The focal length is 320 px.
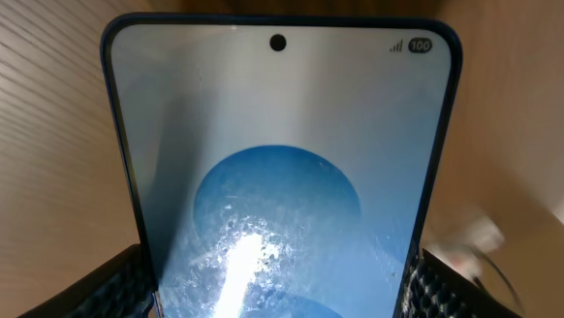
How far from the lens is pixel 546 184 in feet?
1.613

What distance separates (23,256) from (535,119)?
1.217ft

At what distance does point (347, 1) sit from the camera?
4.47 inches

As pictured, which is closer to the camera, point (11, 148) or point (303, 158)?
point (303, 158)

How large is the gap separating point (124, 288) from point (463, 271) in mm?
563

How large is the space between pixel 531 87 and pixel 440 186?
0.124m

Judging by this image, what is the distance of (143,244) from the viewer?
0.280 ft

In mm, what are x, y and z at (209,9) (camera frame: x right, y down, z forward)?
(-23, -47, 99)

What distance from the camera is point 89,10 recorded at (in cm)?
8.7

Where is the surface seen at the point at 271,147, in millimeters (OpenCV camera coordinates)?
(-2, -3, 71)

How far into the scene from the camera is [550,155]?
36.8 cm

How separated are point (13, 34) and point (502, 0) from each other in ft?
0.604

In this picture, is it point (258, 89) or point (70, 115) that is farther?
point (70, 115)

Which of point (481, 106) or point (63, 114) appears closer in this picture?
point (63, 114)

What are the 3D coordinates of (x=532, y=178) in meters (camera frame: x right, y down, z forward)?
(0.344, 0.027, 0.428)

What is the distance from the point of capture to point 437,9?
131 millimetres

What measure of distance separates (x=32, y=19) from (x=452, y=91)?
108 millimetres

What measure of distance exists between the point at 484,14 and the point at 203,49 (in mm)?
140

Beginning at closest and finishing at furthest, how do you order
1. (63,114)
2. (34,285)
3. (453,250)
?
(63,114) → (34,285) → (453,250)

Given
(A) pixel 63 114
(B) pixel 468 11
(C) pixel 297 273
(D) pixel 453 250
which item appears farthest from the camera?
(D) pixel 453 250

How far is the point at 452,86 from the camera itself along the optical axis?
0.066 m

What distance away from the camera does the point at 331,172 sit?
0.074 meters

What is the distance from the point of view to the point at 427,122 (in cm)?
6.9
